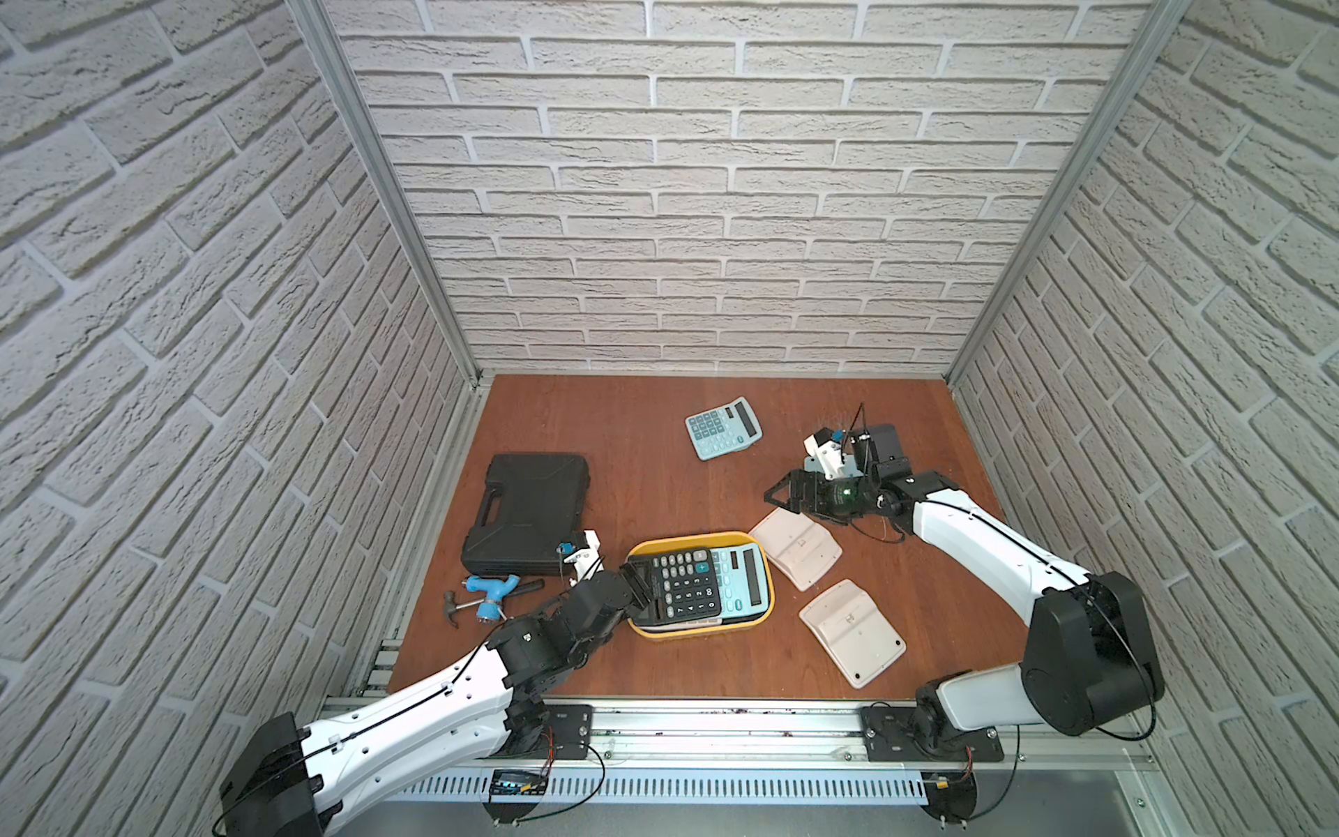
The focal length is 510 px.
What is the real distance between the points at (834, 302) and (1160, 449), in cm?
60.9
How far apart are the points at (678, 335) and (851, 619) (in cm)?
69.6
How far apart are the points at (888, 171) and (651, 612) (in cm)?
86.0
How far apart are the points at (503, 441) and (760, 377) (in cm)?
61.5
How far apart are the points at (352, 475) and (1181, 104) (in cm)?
134.2
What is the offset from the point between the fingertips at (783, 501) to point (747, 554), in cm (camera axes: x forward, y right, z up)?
1.1, -5.9, -9.3
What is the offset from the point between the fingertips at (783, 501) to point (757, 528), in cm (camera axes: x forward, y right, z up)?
10.5, -3.0, -6.7
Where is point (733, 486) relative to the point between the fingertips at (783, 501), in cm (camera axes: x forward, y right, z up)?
17.7, -7.0, 0.4
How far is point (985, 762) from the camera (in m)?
0.73
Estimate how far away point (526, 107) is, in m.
0.82
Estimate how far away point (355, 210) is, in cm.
82.8
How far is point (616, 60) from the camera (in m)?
0.76
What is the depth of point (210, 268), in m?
0.57
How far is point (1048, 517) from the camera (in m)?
0.94
